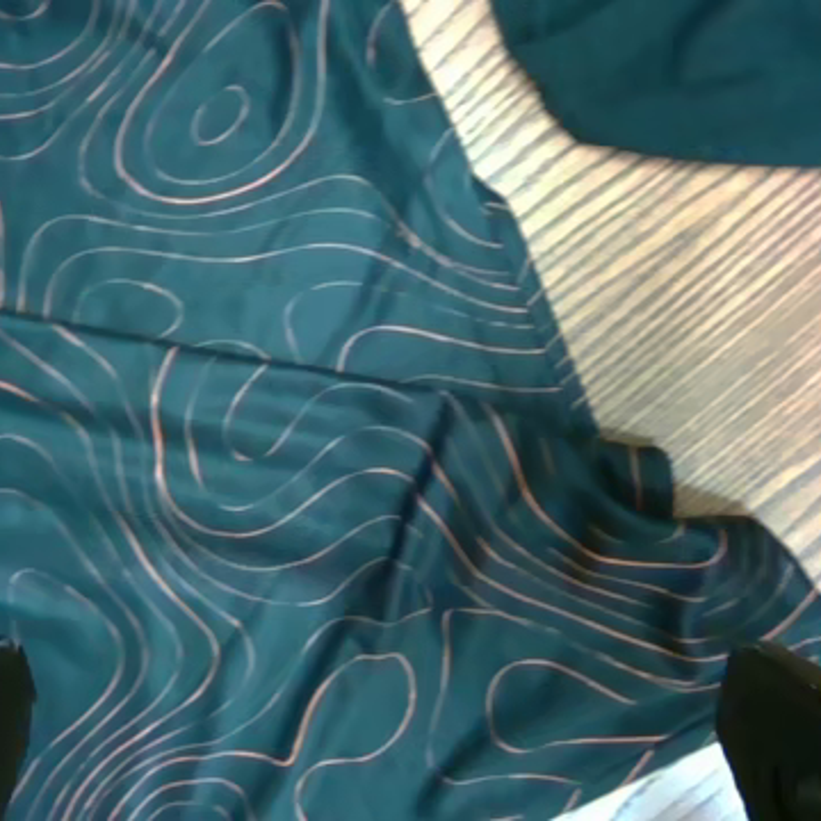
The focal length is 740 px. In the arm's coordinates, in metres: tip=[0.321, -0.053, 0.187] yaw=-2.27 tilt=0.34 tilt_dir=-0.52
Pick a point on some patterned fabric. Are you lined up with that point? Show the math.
Patterned fabric: at (119, 397)
Going straight down, the gripper lands at: (409, 451)
Gap right in the picture ~ -0.118 m
Gap up in the picture ~ 0.020 m
Picture right, in the arm's axes = (cos(yaw), sin(yaw)) = (cos(-2.27), sin(-2.27)) = (-0.644, -0.765)
Picture up, in the arm's axes = (-sin(yaw), cos(yaw)) = (0.765, -0.644)
Move = gap right * picture right + gap up * picture up = -0.118 * (-0.644, -0.765) + 0.020 * (0.765, -0.644) = (0.091, 0.077) m
Goal = tip + move = (0.321, -0.053) + (0.091, 0.077) = (0.412, 0.024) m
Length of the move = sqrt(0.091**2 + 0.077**2) = 0.119 m
Lined up (within 0.02 m)? 0.119 >= 0.02, so no
